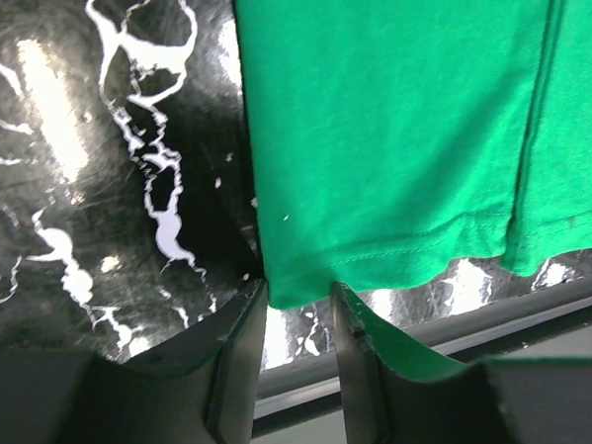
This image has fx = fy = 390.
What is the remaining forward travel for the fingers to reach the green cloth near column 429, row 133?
About 4 cm along the axis.

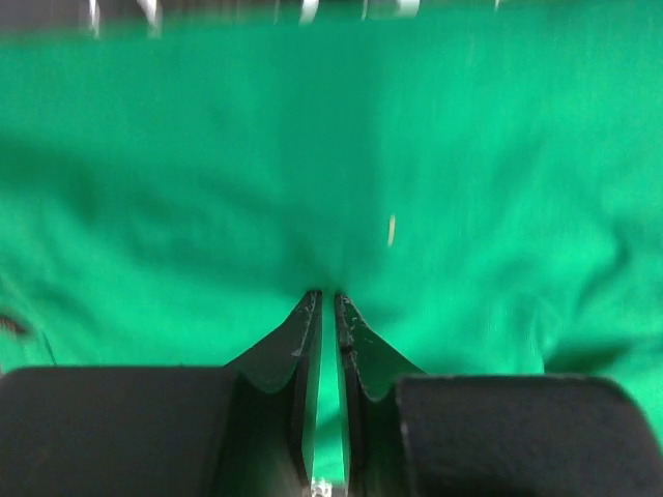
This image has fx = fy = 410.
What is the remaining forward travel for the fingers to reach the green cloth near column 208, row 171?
About 2 cm along the axis.

